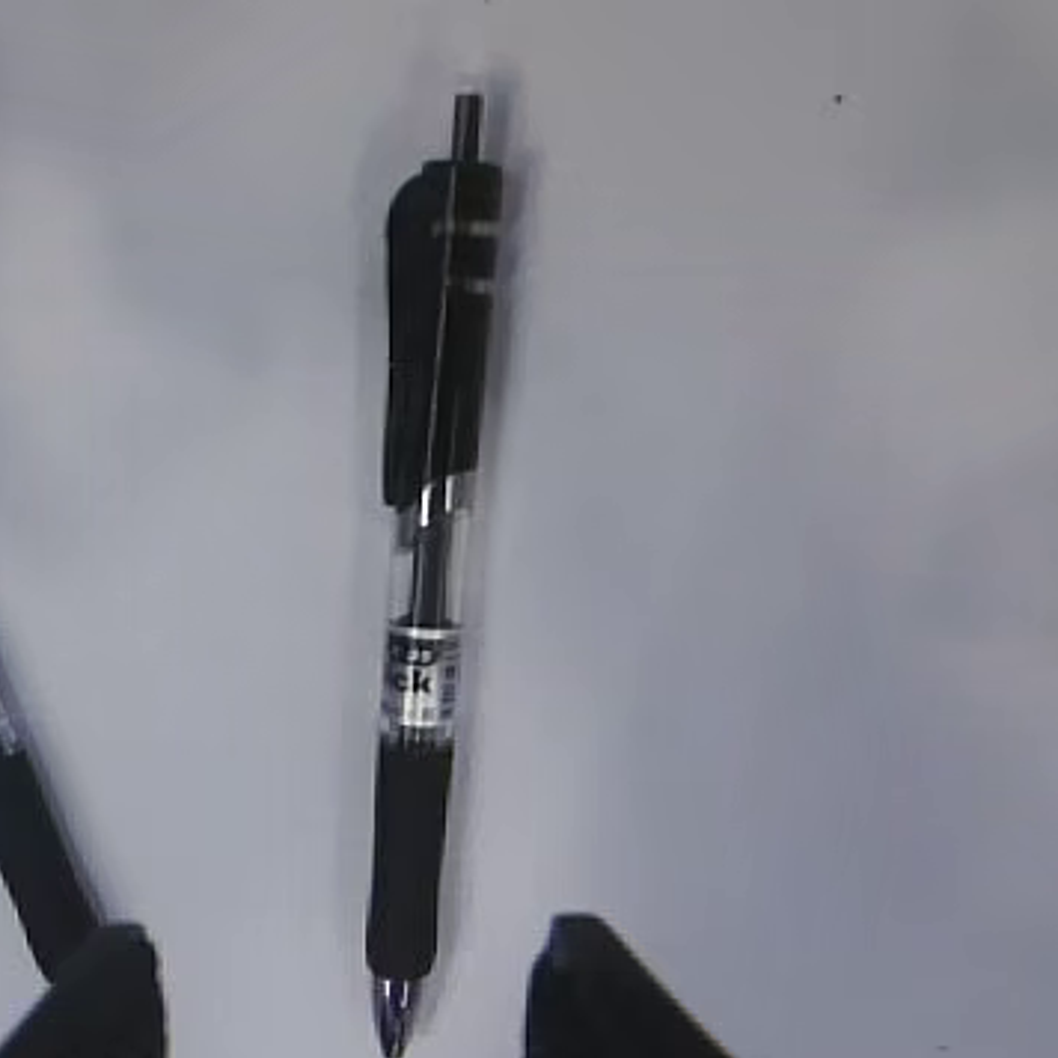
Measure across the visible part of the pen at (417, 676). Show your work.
Actual size ≈ 13.9 cm
Opposite edges: (396, 1056), (446, 157)
Apparent size = sqrt((446 - 396)^2 + (1056 - 157)^2) = 900 px
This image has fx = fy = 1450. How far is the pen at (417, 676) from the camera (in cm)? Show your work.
Distance from the camera = focal length * actual size / apparent size = 1450 * 13.9 / 900 = 22.4 cm
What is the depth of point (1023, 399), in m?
0.203
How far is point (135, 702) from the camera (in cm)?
24.0
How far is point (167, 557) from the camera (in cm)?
23.3
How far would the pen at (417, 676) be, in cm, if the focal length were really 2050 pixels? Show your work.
Distance from the camera = focal length * actual size / apparent size = 2050 * 13.9 / 900 = 31.7 cm
